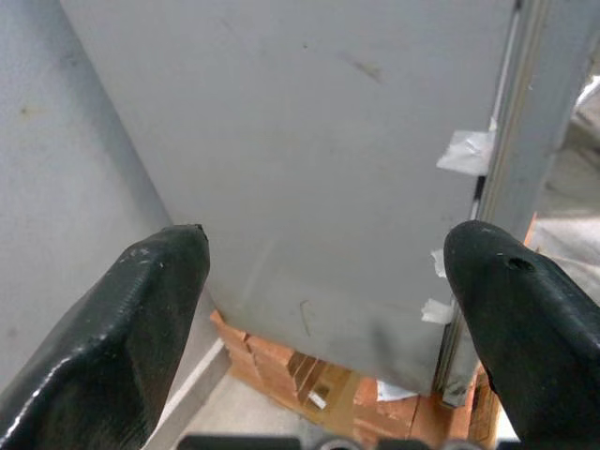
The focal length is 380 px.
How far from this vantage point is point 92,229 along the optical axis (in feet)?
1.792

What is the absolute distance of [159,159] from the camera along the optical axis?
1.626 feet

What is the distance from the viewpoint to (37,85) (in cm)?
44.0

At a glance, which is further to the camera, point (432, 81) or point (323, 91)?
point (323, 91)

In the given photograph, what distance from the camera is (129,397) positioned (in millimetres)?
62

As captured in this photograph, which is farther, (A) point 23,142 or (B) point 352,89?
(A) point 23,142

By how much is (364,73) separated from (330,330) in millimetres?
423

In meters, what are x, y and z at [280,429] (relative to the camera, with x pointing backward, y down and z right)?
(-0.851, 0.460, -0.053)

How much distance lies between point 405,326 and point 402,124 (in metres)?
0.294

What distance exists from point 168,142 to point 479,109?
0.351 m

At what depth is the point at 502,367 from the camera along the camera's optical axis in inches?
3.02

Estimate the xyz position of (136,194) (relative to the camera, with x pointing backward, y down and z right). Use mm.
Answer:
(-589, -49, -262)

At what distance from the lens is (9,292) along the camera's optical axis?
47.4cm

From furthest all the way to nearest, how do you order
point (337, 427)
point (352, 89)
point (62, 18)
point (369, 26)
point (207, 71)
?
point (337, 427), point (62, 18), point (207, 71), point (352, 89), point (369, 26)

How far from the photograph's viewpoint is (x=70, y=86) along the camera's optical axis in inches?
18.46

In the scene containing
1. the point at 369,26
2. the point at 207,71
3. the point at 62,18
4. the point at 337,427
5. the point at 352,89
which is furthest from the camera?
the point at 337,427

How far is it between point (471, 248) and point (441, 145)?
0.232 meters

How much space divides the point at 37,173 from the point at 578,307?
1.824 ft

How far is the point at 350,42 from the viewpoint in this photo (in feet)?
0.916

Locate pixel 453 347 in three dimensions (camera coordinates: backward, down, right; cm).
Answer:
(-48.6, 15.7, 19.2)

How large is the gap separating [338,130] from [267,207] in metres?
0.158

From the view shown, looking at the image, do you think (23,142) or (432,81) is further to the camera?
(23,142)

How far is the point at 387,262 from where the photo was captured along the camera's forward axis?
42.8 cm
